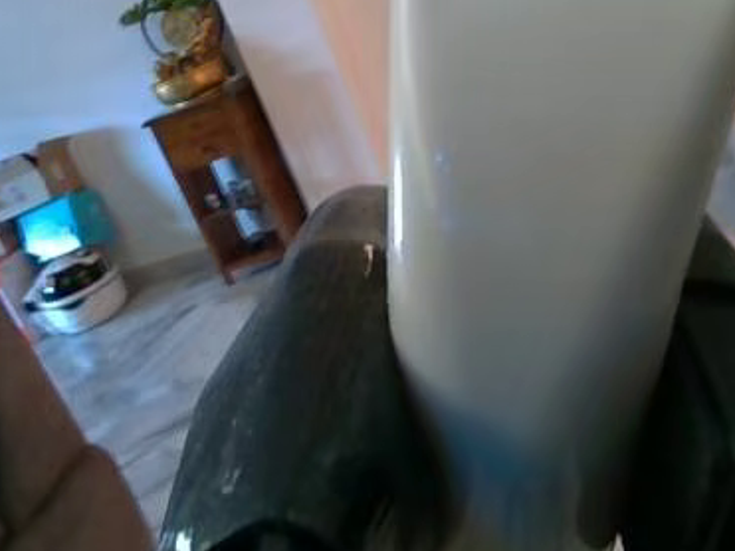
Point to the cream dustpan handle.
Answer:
(579, 127)

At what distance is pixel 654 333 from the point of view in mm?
61

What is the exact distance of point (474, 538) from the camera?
0.232 feet

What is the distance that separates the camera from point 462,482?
66 mm

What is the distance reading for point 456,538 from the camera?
0.232 ft

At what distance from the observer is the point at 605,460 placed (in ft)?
0.214

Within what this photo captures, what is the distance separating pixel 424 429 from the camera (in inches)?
2.54
